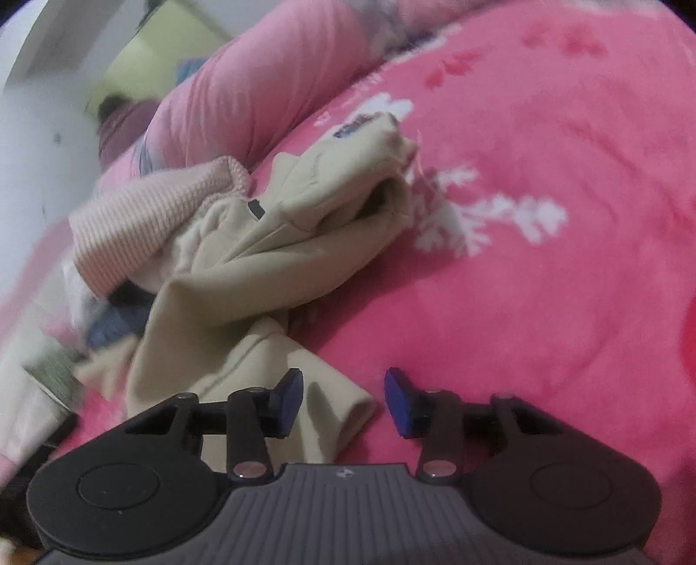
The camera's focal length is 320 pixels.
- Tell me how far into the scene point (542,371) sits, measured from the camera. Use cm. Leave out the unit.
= 10.5
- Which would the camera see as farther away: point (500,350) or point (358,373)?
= point (358,373)
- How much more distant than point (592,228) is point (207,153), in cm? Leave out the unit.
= 50.4
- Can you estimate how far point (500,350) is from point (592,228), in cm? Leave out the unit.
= 7.6
